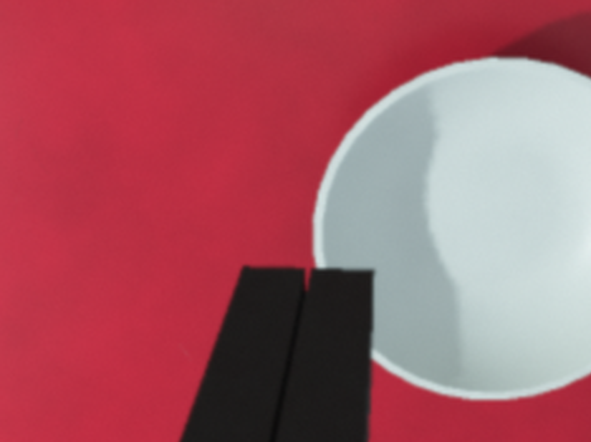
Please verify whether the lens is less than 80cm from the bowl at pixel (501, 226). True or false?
True.
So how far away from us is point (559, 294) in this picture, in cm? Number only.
40.3
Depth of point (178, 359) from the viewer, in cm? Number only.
44.0
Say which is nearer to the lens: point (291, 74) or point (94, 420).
point (291, 74)
